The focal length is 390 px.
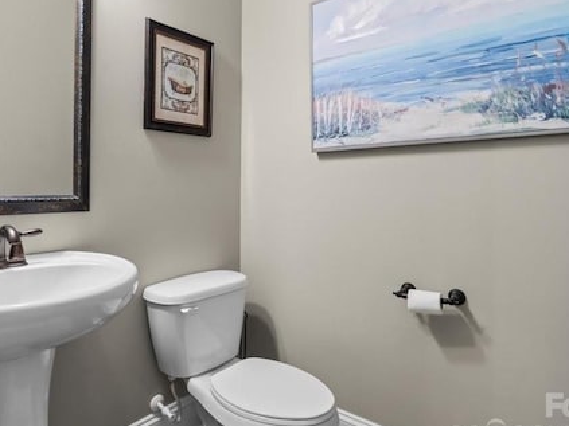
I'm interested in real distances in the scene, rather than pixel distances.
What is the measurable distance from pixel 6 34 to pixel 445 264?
1.62 metres

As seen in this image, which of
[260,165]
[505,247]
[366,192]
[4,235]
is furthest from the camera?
[260,165]

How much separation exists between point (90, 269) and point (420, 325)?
3.74 feet

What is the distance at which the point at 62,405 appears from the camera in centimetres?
129

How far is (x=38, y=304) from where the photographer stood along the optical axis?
75 cm

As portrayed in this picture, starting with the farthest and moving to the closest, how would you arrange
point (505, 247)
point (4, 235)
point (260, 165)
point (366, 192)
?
point (260, 165) > point (366, 192) > point (505, 247) > point (4, 235)

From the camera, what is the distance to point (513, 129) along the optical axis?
1.26m

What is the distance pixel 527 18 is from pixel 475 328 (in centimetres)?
100

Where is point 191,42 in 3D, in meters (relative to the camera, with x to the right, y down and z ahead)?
(-0.40, -0.73, 1.60)

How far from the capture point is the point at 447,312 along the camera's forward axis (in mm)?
1430

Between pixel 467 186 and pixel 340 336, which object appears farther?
pixel 340 336

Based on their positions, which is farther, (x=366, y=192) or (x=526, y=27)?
(x=366, y=192)

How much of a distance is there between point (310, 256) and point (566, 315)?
34.6 inches

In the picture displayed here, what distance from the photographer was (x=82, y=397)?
1.34 meters

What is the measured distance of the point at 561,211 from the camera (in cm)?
124

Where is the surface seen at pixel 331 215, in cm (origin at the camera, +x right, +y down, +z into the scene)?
(19, 1, 167)

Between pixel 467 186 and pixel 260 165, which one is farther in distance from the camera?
pixel 260 165

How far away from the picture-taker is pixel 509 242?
4.35ft

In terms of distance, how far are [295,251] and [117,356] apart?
0.82 metres

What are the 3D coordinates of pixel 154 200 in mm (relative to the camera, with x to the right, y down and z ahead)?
(-522, -51, 1524)

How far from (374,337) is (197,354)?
0.68m

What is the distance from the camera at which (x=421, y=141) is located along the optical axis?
141cm

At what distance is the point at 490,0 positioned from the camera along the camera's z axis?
1.26 metres
